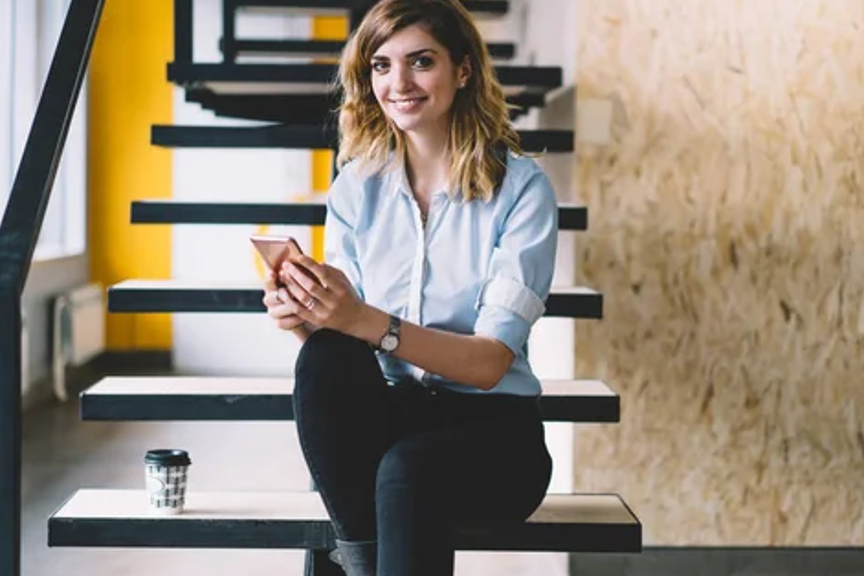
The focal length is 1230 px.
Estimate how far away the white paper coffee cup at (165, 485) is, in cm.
195.8
